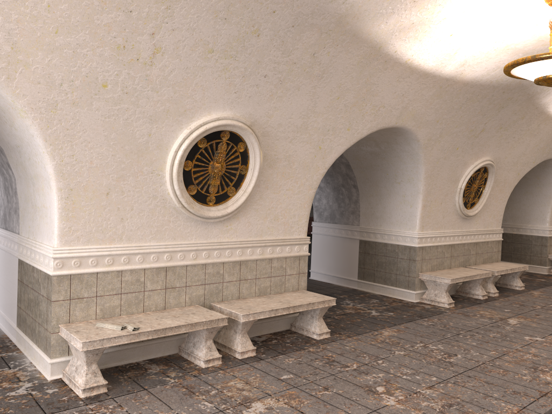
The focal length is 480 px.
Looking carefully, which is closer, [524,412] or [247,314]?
[524,412]

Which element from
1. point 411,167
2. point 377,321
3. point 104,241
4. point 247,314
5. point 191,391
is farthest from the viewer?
point 411,167

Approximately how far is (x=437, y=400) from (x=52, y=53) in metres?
4.44

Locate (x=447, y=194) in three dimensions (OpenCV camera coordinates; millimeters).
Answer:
(3149, -232, 8769)

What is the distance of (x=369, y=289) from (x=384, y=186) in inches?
78.9

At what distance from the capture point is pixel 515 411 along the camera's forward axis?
4.16m

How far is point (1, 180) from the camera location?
5.88 meters

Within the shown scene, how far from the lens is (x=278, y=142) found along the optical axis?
5788 millimetres

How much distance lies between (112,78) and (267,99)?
173 centimetres

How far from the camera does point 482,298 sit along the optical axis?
8841mm

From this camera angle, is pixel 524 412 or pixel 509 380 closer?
pixel 524 412

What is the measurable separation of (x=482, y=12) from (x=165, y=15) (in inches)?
138

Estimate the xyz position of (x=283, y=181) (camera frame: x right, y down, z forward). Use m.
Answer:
(0.09, -0.32, 6.09)

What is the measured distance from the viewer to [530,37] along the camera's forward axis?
6.08m

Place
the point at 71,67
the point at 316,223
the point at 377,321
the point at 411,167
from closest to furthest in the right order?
the point at 71,67 < the point at 377,321 < the point at 411,167 < the point at 316,223

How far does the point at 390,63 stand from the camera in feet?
19.1

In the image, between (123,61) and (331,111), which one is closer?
(123,61)

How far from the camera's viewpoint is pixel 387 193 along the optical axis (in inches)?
345

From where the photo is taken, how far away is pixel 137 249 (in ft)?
16.2

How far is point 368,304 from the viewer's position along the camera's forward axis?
808 cm

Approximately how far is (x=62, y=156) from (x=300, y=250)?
3.31 m

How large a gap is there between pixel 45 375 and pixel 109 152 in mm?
2186

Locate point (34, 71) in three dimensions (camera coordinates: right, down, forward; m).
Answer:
(-1.94, -1.09, 3.84)
